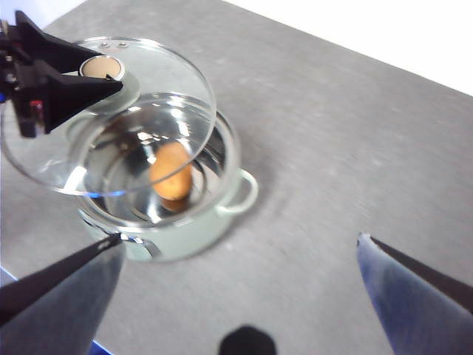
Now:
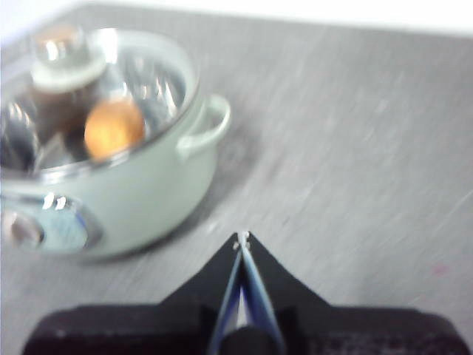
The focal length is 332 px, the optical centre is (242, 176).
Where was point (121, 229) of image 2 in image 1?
[173, 252]
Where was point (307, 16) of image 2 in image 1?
[338, 45]
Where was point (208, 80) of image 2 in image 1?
[241, 105]
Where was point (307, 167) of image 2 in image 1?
[305, 210]
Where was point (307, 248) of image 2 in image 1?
[292, 277]
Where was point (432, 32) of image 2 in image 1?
[442, 90]
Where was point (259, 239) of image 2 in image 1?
[261, 263]
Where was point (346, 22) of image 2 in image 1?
[372, 61]
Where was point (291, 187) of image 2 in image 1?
[291, 225]
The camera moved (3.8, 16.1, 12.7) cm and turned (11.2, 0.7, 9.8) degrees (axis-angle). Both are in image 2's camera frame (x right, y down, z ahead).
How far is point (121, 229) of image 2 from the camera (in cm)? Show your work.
Same point in image 1: (173, 252)
Lens distortion: small
Without the rotation = (173, 252) rotated by (-11.2, -0.7, -9.8) degrees = (184, 337)
Shift in y = 337 - 229 = 108 px
Pixels from centre = 337 - 176 = 161 px
Depth = (focal length × move down - pixels from centre × move ahead) / shift = (332 × 16.1 - 161 × 12.7) / 108 = (5345.2 - 2044.7) / 108 = 3300.5 / 108 = 30.6 cm
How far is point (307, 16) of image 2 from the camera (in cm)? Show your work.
Same point in image 1: (338, 45)
Lens distortion: small
Without the rotation = (338, 45) rotated by (-11.2, -0.7, -9.8) degrees = (311, 103)
Shift in y = 103 - 16 = 87 px
Pixels from centre = 103 - 176 = -73 px
Depth = (focal length × move down - pixels from centre × move ahead) / shift = (332 × 16.1 - (-73) × 12.7) / 87 = (5345.2 - (-927.1)) / 87 = 6272.3 / 87 = 72.1 cm
